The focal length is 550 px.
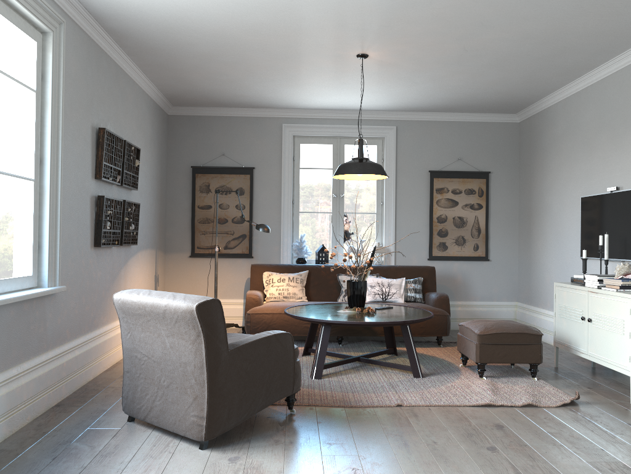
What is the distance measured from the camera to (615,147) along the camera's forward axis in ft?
16.1

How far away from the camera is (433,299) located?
19.2 feet

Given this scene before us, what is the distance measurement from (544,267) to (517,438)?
141 inches

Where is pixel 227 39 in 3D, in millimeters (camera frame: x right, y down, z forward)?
(-718, -1586, 4470)

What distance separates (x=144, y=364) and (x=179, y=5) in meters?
2.45

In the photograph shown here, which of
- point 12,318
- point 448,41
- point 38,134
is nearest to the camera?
point 12,318

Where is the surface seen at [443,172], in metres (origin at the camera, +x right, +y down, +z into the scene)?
(1.62, -0.77, 6.92)

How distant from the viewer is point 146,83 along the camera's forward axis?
223 inches

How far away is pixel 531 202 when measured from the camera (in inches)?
261

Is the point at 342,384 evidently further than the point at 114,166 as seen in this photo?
No

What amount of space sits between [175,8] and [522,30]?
2611 millimetres

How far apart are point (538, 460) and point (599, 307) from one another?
1851 mm

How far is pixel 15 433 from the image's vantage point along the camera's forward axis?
3.06 meters

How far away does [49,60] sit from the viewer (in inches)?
140

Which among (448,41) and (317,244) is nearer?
(448,41)

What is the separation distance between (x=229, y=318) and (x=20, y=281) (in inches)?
145

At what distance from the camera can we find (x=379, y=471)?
2617mm

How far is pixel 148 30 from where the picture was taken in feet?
14.1

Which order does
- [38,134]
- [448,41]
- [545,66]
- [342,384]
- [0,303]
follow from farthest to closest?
1. [545,66]
2. [448,41]
3. [342,384]
4. [38,134]
5. [0,303]

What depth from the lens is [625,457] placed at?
9.32 ft

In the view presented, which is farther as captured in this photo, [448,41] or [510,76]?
[510,76]

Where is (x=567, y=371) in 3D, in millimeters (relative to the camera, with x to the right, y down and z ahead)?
(2189, 1193, 4739)

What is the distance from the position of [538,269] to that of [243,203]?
3630 mm
